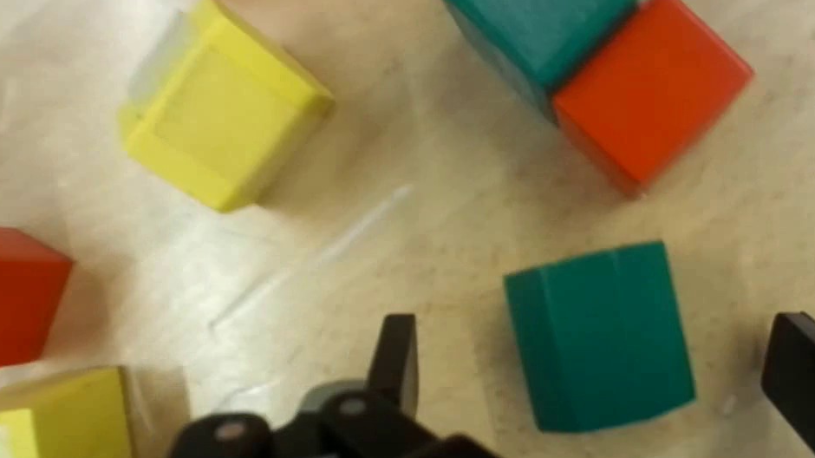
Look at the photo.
**Question:** width of the dark green block near x=604, y=336, in inches?
**Answer:** 1.6 inches.

**Question:** Which is the far one, the teal block near x=544, y=37 or the dark green block near x=604, y=336?
**Answer:** The dark green block.

